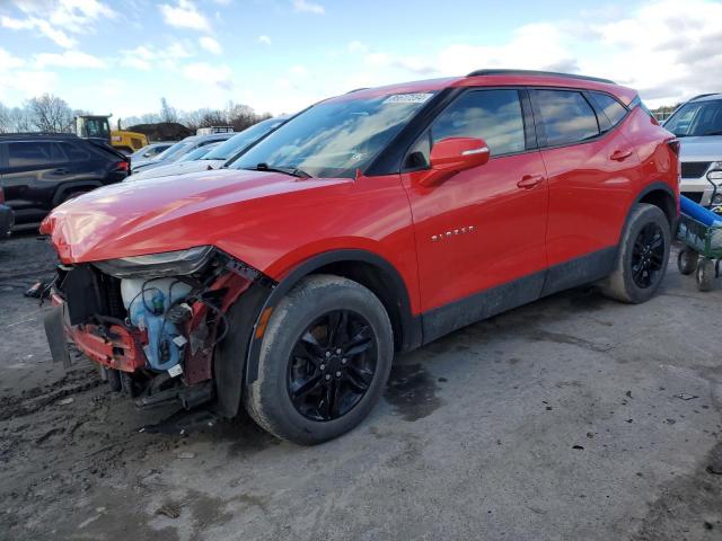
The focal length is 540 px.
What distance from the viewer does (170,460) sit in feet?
8.81

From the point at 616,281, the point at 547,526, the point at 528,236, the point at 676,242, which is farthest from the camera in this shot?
the point at 676,242

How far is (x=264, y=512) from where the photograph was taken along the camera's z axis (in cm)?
228

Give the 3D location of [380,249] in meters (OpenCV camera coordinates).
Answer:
(0.10, -0.11, 2.79)

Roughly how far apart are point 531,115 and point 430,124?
3.22ft

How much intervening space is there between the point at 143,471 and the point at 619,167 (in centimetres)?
382

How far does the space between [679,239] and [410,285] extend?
3.77 metres

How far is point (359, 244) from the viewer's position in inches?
107

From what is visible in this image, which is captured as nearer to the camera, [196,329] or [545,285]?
[196,329]

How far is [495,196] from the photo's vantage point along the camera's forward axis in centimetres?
328

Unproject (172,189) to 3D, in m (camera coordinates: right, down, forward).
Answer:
(-0.96, -0.41, 2.74)

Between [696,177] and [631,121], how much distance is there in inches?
137

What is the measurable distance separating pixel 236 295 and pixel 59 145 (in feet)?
31.9

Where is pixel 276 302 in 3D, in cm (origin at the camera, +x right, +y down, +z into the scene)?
(-39, 15, 248)

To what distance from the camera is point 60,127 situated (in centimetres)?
7438

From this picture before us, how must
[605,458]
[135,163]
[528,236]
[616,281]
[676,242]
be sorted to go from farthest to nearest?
[135,163] > [676,242] > [616,281] > [528,236] > [605,458]

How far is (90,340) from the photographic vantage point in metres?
2.46

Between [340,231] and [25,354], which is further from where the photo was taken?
[25,354]

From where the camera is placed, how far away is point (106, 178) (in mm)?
10664

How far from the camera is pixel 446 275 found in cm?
313

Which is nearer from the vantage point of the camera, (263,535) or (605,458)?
(263,535)

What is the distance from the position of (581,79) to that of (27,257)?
309 inches

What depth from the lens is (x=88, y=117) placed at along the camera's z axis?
27.8m
